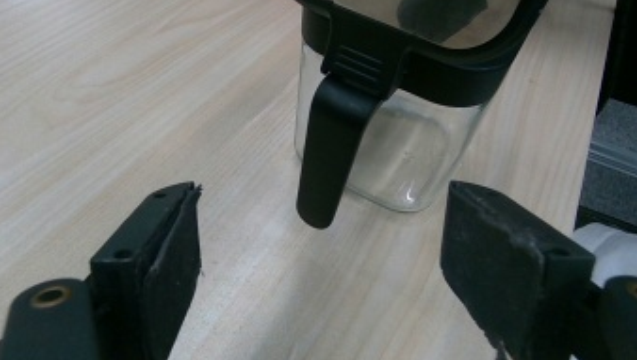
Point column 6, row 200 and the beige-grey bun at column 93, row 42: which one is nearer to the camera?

not found

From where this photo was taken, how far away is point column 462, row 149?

16.6 cm

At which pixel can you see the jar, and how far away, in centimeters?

column 391, row 76, 11.9 cm

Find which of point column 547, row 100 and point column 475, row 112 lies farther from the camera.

point column 547, row 100

